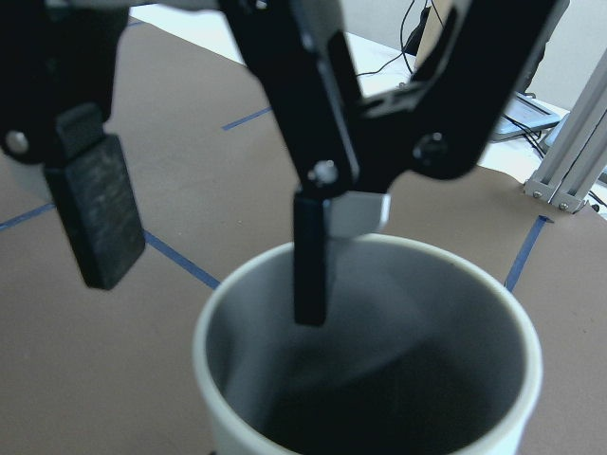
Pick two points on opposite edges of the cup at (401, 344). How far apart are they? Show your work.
True size ≈ 8.1 cm
Edge pixels: (193, 344), (539, 344)
Apparent size = 539 - 193 = 346 px
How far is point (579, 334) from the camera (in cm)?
39.9
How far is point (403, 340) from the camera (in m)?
0.147
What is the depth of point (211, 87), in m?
0.691
